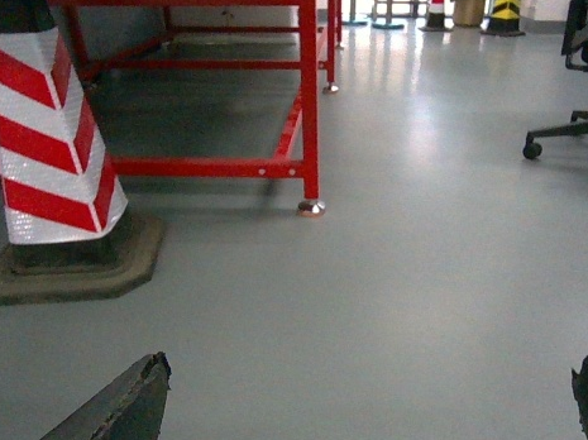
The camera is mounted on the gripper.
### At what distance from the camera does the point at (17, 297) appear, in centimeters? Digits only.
107.7

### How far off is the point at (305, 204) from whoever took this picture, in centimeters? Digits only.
141.1

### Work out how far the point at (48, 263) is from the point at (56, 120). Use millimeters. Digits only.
313

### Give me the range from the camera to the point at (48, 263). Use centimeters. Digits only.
112.3

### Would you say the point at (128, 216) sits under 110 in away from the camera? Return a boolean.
True

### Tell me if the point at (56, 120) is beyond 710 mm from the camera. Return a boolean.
True

